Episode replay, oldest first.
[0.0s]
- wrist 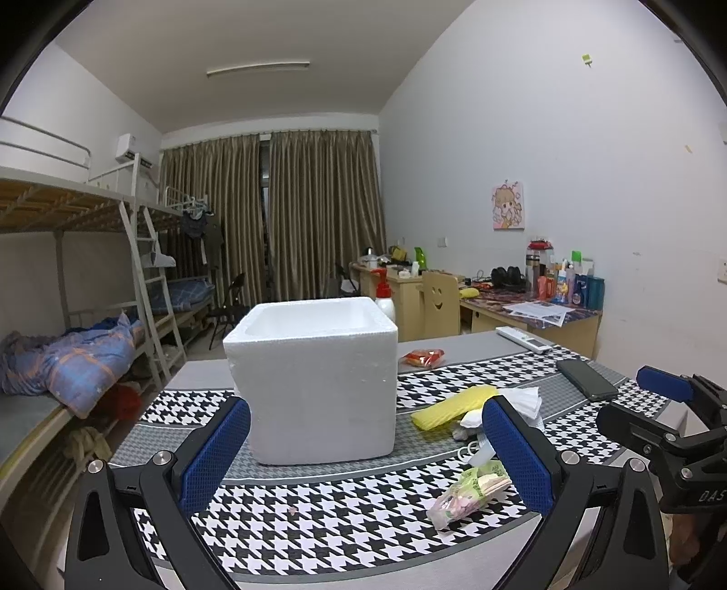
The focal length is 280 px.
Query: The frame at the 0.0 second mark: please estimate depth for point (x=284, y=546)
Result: About 7.0 inches.
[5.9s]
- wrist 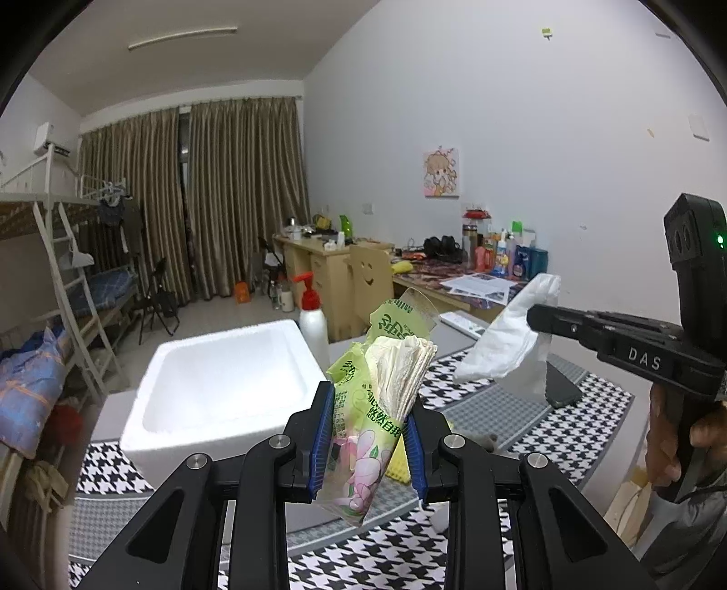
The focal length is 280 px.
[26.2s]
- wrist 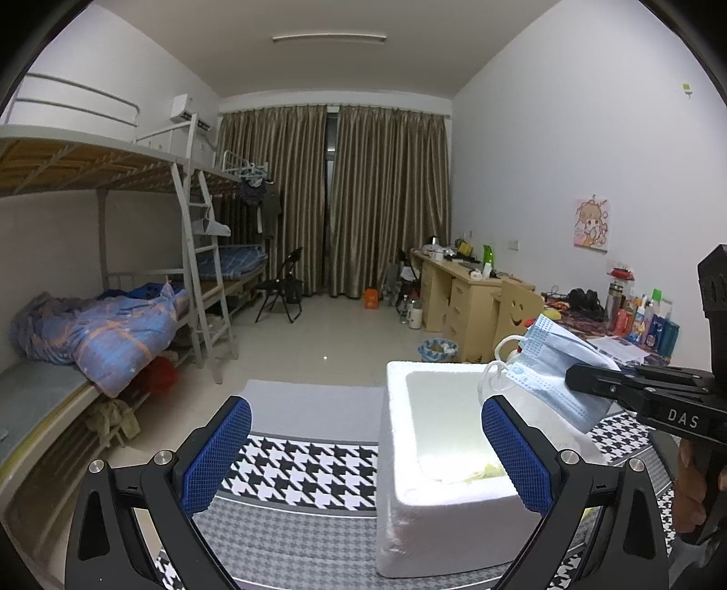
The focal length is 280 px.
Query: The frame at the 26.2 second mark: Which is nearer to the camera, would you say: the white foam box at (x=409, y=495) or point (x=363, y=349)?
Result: The white foam box at (x=409, y=495).
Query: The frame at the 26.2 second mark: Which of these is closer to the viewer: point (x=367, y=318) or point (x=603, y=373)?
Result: Point (x=603, y=373).
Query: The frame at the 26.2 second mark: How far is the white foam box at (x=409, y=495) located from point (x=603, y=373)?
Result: About 5.5 inches.
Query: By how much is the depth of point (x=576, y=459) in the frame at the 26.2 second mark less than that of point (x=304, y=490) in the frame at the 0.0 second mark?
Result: 7.5 inches.
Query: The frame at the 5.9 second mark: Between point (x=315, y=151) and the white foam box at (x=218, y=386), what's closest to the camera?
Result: The white foam box at (x=218, y=386).
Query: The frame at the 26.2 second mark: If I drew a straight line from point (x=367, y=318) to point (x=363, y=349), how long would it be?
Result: About 30.7 inches.
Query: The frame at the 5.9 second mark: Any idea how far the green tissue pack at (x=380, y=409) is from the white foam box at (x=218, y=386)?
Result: About 10.7 inches.
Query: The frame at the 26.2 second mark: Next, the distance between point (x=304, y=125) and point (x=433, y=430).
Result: About 156.4 inches.
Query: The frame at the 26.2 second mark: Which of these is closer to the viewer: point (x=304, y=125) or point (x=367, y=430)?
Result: Point (x=367, y=430).
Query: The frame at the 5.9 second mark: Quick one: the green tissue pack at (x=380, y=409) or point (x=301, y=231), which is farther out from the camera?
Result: Point (x=301, y=231).
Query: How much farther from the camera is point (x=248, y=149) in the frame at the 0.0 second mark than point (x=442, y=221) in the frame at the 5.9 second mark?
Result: 62.4 inches.
